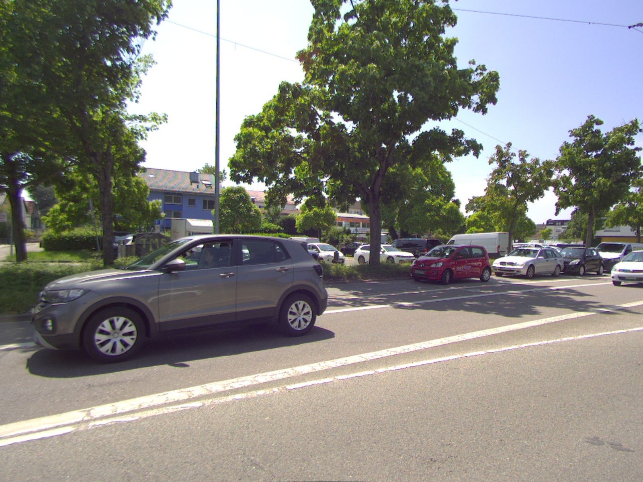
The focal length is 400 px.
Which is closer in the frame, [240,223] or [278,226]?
[240,223]

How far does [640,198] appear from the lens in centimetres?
3311

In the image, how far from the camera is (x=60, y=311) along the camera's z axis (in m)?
8.01

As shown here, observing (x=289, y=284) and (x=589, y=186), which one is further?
(x=589, y=186)

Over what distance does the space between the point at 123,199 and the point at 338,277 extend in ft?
95.7

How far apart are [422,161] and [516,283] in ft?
27.6

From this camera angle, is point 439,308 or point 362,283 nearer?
point 439,308

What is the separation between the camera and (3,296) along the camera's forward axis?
25.7ft

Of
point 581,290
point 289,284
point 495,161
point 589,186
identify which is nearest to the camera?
point 289,284

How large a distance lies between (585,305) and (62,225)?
34583mm

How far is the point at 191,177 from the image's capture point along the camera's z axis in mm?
52008

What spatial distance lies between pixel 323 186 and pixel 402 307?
1156 centimetres

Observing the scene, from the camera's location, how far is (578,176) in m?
27.0

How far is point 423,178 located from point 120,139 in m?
38.2

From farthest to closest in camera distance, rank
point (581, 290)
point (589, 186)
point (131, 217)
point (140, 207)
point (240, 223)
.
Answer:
point (240, 223) → point (140, 207) → point (131, 217) → point (589, 186) → point (581, 290)

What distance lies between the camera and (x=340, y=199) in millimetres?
18736

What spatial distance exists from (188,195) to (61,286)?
42.6m

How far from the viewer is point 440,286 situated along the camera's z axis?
13.4 m

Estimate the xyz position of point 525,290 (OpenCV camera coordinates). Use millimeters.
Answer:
(6370, 1479, 12194)

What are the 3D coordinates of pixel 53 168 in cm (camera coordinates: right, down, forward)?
(-1140, -298, 1707)

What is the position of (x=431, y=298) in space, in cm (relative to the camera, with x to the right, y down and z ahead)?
(291, 145, 1038)

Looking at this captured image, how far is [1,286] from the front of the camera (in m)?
8.58

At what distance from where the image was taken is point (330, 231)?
2199 inches
